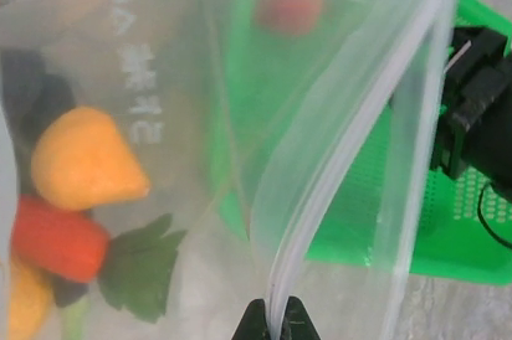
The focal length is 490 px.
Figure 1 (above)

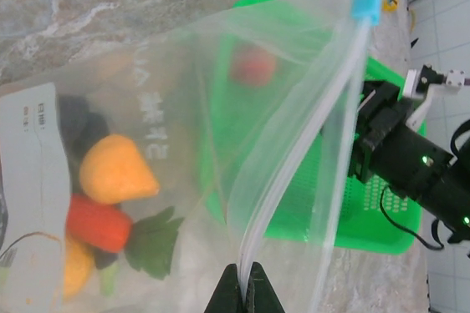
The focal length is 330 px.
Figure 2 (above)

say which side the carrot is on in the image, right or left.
Left.
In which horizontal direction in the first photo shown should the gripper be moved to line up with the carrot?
Left.
